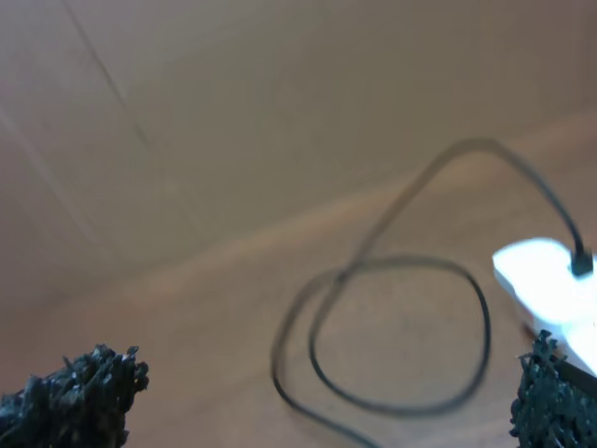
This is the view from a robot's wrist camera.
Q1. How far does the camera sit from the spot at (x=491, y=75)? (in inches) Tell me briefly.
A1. The distance between the lens and the spot at (x=491, y=75) is 21.6 in.

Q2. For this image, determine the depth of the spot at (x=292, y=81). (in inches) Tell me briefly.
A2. Seen from the camera, the spot at (x=292, y=81) lies at a depth of 20.9 in.

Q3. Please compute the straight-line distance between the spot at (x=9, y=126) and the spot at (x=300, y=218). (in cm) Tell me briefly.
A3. As the crow flies, the spot at (x=9, y=126) to the spot at (x=300, y=218) is 38.7 cm.

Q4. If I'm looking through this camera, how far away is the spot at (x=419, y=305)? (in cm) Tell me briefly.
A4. In this image, the depth of the spot at (x=419, y=305) is roughly 38.9 cm.

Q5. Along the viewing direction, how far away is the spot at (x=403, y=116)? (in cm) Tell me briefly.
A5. The spot at (x=403, y=116) has a depth from the camera of 56.7 cm.

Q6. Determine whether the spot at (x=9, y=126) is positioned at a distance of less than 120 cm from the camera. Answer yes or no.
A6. yes

